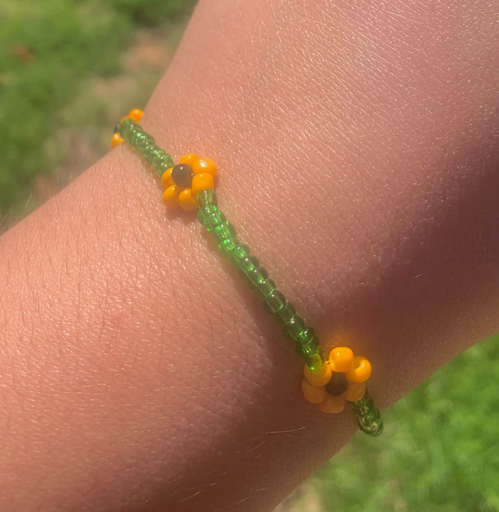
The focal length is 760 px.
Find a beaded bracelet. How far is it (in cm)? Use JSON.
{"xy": [203, 198], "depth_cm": 10.9}
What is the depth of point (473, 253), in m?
0.11
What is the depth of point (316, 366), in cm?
10.7
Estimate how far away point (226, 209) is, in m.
0.11
